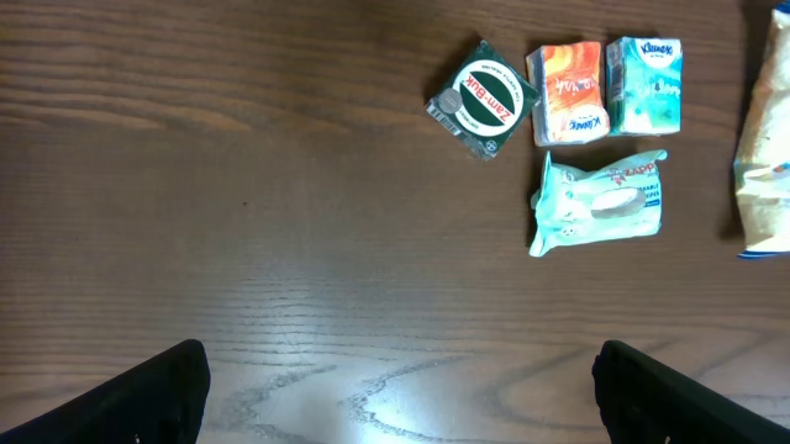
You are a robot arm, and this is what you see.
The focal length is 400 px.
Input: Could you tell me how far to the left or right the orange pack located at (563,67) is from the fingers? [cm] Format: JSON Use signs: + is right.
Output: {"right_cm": 12.4}
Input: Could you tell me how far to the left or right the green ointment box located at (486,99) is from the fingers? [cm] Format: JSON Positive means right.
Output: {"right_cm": 6.6}
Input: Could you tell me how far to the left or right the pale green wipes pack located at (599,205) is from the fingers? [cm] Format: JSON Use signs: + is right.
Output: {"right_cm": 15.2}
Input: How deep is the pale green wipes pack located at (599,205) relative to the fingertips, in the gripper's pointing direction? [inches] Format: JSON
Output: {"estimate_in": 8.1}
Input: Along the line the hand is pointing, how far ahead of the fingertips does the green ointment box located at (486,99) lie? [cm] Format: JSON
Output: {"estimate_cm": 23.5}
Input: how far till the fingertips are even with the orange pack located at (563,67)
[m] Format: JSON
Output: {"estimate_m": 0.248}
